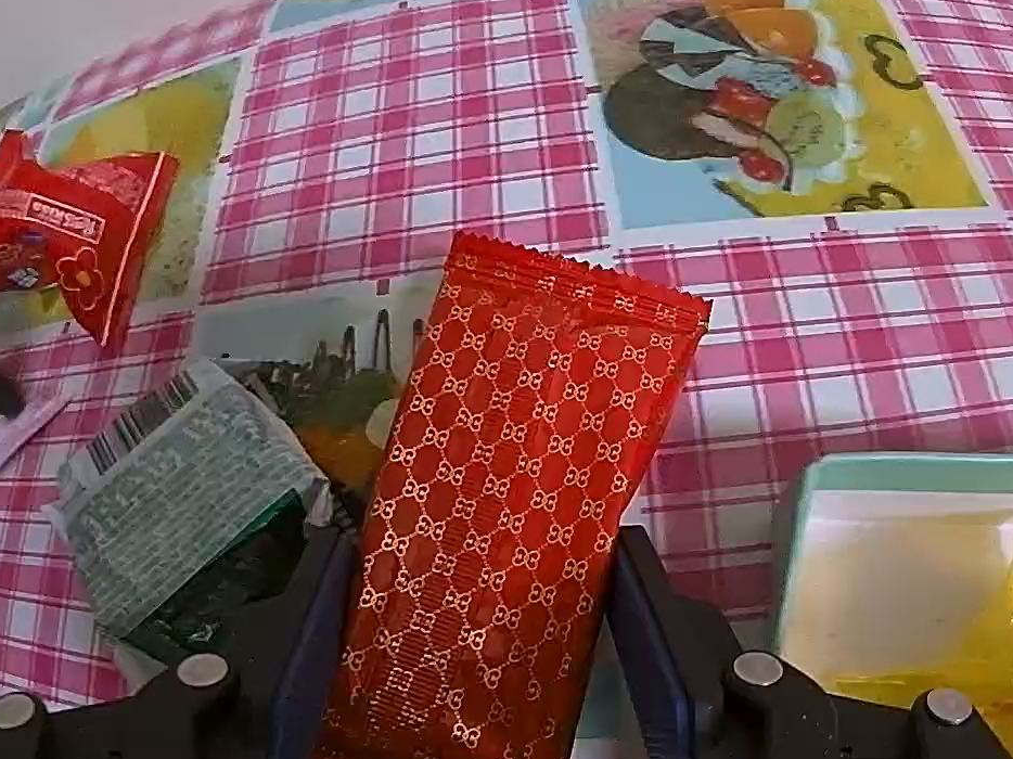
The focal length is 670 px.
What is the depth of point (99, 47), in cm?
27.5
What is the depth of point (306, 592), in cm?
9.2
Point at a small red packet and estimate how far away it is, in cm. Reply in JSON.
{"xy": [76, 227], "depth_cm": 17.3}
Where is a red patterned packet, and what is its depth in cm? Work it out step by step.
Pixel: (546, 378)
Endpoints: (371, 505), (606, 568)
Size in the image = sqrt((606 - 371)**2 + (568 - 505)**2) = 243 px
Actual size ~ 4.0 cm
Depth = focal length * actual size / size in the image = 670 * 4.0 / 243 = 11.0 cm
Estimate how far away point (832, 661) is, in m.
0.105
